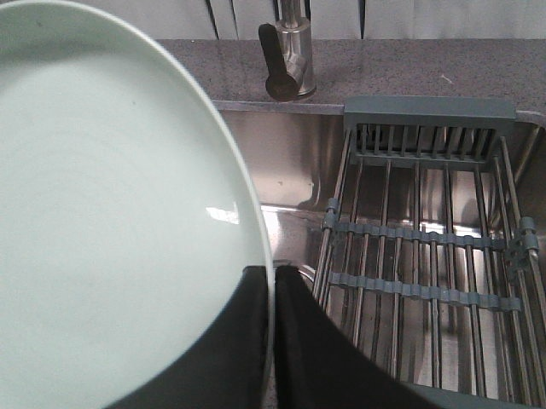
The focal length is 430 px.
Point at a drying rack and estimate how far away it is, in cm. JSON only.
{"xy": [448, 136], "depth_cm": 53.3}
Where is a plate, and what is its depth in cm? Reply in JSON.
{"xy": [133, 227], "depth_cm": 16.3}
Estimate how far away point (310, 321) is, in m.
0.088
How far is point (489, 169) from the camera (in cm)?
53.7
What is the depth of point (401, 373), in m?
0.446
